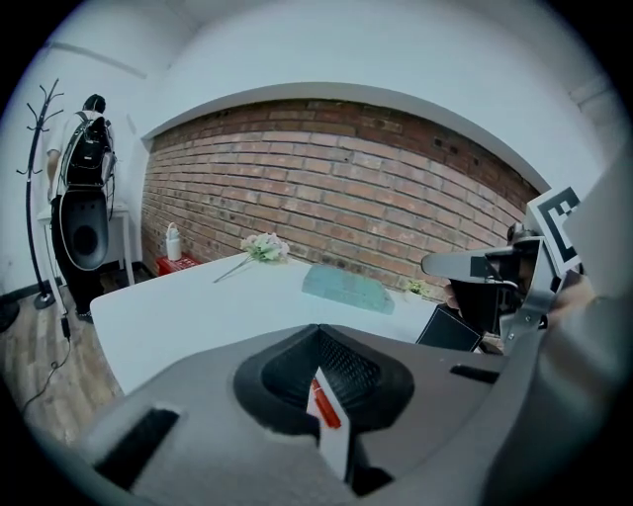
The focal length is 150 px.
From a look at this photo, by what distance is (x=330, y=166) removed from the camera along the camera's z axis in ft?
1.749

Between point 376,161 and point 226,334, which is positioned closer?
point 226,334

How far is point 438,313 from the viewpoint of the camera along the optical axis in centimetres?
19.0

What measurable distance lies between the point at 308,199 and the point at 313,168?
0.418 feet

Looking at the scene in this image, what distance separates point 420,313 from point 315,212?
0.523 metres

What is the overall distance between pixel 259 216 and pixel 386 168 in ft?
1.841

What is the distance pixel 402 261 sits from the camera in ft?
1.727

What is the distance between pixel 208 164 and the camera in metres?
0.670

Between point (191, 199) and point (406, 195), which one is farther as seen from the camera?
point (191, 199)

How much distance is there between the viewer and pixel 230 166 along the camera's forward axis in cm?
63.6

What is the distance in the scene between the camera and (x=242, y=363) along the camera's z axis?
1.98 inches

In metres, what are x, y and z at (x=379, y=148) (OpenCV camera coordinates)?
(0.240, -0.397, 0.478)

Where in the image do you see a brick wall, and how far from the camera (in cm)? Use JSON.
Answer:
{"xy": [345, 188], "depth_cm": 53.4}

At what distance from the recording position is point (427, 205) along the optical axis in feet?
1.544

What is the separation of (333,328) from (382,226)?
0.507 metres

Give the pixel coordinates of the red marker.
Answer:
(325, 405)

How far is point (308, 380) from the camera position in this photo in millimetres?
84

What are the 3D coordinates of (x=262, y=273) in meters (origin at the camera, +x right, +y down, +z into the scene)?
(-0.159, 0.062, 0.423)

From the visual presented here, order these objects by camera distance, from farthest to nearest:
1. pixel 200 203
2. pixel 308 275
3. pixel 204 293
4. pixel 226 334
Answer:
1. pixel 200 203
2. pixel 308 275
3. pixel 204 293
4. pixel 226 334
